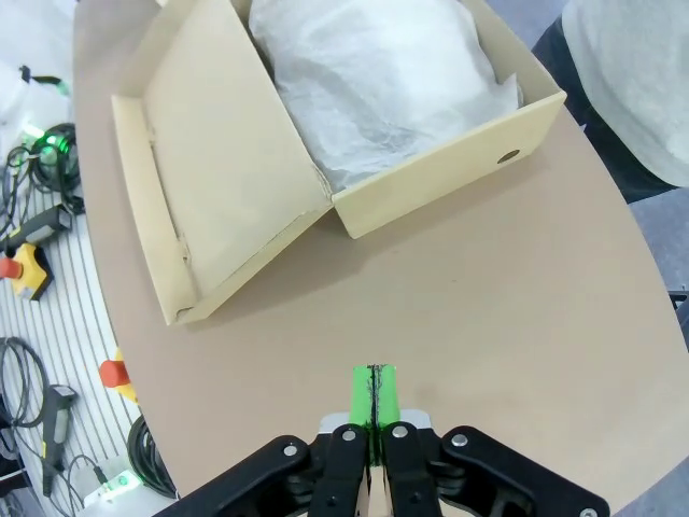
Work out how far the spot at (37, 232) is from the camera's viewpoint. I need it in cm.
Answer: 57.0
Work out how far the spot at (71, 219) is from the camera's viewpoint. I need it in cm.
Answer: 60.6
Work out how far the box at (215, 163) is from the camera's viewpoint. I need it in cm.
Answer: 34.6
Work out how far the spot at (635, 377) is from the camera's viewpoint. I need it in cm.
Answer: 31.7
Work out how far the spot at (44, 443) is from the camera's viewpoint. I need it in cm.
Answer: 50.6
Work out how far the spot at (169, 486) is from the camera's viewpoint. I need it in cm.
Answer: 46.6
